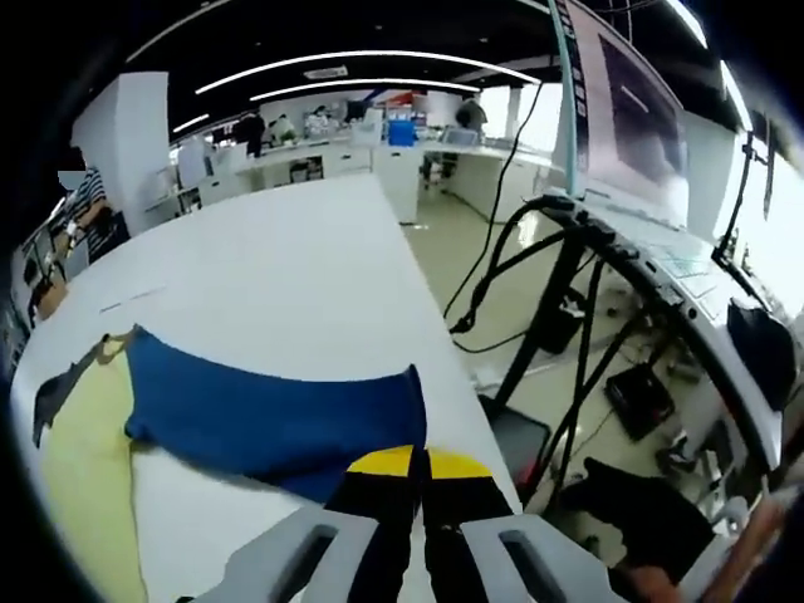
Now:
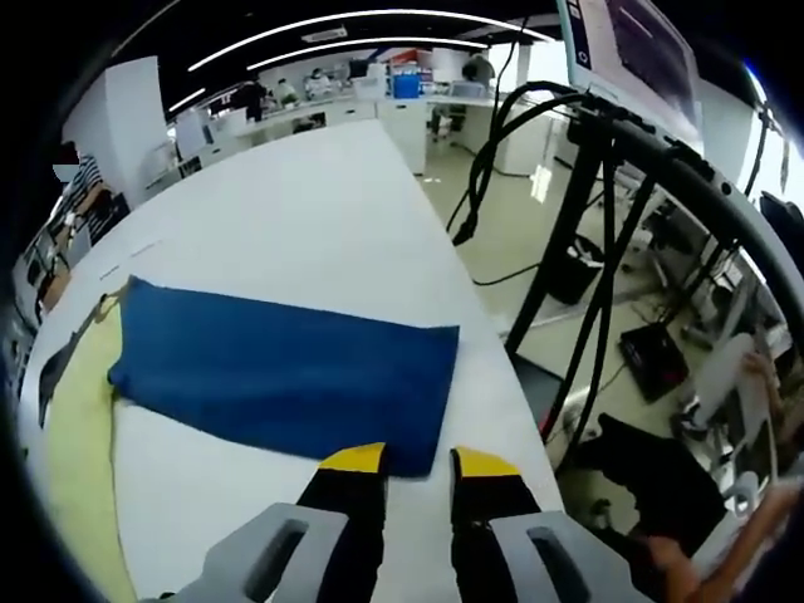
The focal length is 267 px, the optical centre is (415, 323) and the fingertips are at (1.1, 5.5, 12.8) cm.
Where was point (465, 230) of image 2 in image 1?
[463, 324]
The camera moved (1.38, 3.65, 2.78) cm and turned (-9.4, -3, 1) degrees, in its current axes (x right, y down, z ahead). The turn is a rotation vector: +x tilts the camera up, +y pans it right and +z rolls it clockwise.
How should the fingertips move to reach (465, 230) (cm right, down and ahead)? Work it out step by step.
Match in image 1: (463, 324)
Lens distortion: too large to triangulate
Depth by eye ≈ 21.7 cm
Right of the camera ≈ 4.3 cm
Down from the camera ≈ -8.0 cm
From the fingertips = (right, down, depth) − fingertips = (4.3, -8.0, 21.7) − (1.1, 5.5, 12.8) = (3.2, -13.5, 8.9) cm
Between the fingers? no
